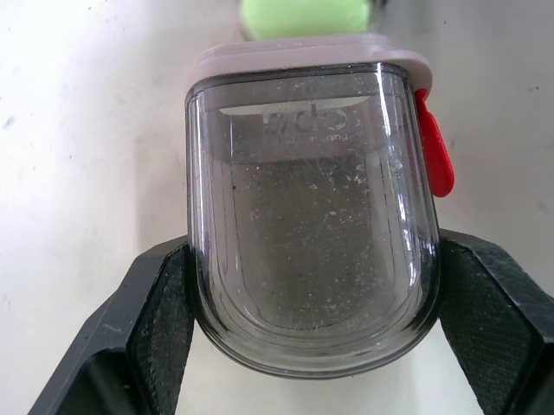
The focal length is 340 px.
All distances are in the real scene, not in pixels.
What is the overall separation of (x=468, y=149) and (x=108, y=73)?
0.512ft

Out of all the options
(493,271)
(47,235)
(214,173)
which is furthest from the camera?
(47,235)

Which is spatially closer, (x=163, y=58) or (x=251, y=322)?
(x=251, y=322)

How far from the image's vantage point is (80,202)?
13.3cm

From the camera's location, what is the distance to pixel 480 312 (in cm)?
7.0

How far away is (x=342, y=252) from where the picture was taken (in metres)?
0.08

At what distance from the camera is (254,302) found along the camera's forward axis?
82 millimetres

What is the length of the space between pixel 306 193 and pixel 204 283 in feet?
0.11

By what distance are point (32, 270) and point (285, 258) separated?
102 millimetres

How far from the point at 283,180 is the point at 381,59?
0.04m

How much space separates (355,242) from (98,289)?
0.303 ft

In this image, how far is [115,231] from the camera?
127 mm

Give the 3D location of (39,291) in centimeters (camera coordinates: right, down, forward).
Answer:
(-8.6, 3.0, 12.1)

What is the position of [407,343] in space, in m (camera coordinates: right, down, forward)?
(0.032, 0.033, 0.083)

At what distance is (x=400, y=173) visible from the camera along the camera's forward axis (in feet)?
0.28

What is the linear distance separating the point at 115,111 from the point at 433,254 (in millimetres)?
136

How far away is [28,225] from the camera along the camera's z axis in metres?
0.13

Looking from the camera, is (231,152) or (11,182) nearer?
(231,152)

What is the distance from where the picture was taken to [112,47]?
16.0cm

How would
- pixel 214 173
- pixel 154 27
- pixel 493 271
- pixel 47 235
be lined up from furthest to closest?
pixel 154 27
pixel 47 235
pixel 214 173
pixel 493 271

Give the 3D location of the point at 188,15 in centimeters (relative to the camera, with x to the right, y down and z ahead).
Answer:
(-4.3, -9.2, 16.2)

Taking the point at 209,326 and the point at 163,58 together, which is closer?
the point at 209,326

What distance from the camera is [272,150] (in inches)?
3.52
